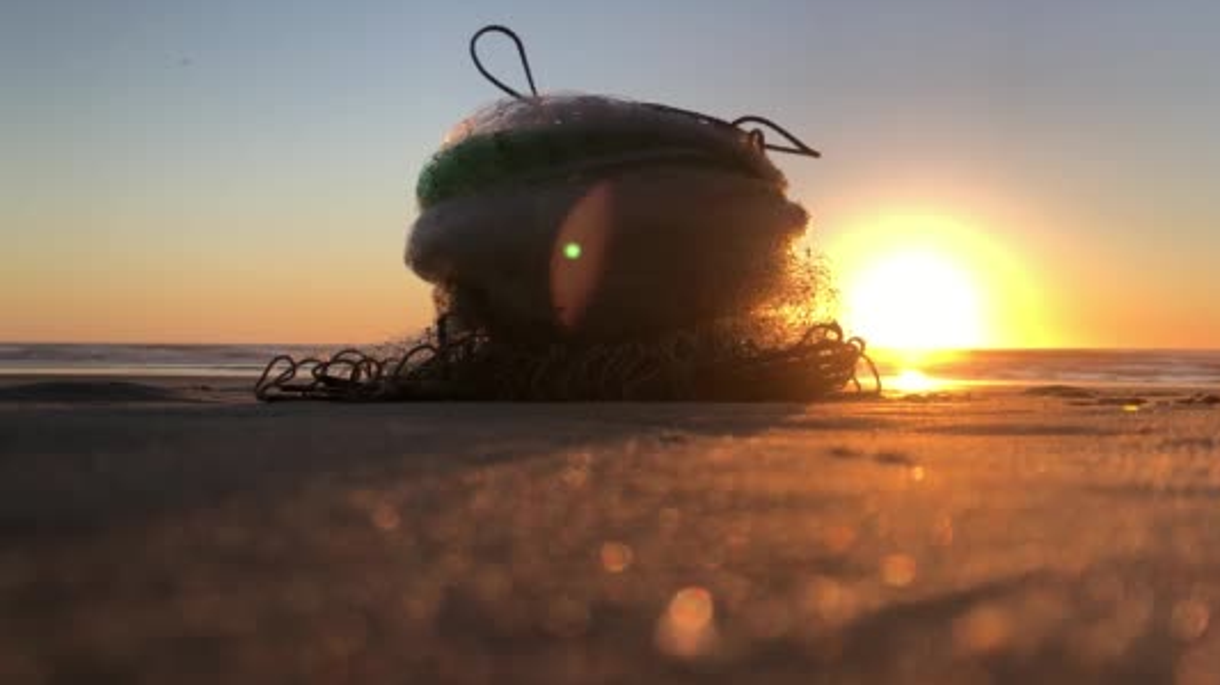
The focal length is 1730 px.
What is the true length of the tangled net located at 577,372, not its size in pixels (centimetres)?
roughly 37.2 centimetres

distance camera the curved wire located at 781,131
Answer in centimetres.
roughly 119.9 centimetres

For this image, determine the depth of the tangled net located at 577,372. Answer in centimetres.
roughly 102.6 centimetres

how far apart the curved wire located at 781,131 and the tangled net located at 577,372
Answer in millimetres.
roughly 268 millimetres

